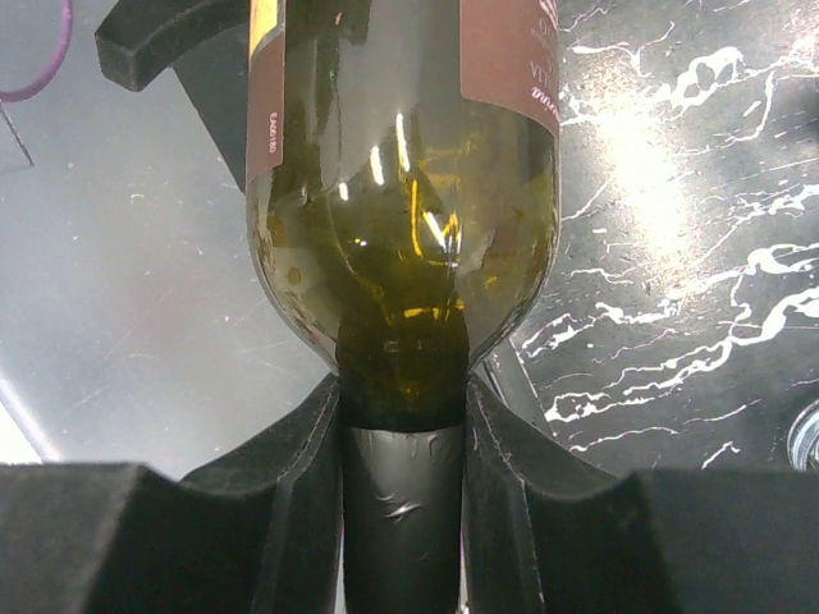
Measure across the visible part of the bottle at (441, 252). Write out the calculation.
True size ~ 6.8 cm
Opposite edges: (252, 252), (553, 252)
Size in the image = 553 - 252 = 301 px
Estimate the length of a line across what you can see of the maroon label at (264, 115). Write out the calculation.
True size ~ 2.6 cm
Opposite edges: (263, 172), (267, 43)
Size in the image = sqrt((267 - 263)**2 + (172 - 43)**2) = 129 px
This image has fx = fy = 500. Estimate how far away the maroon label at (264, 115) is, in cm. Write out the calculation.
Depth = focal length * true size / size in the image = 500 * 2.6 / 129 = 10.1 cm
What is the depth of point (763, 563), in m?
0.03
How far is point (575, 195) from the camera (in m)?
0.35
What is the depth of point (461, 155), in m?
0.09
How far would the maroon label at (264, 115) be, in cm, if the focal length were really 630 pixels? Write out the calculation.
Depth = focal length * true size / size in the image = 630 * 2.6 / 129 = 12.7 cm
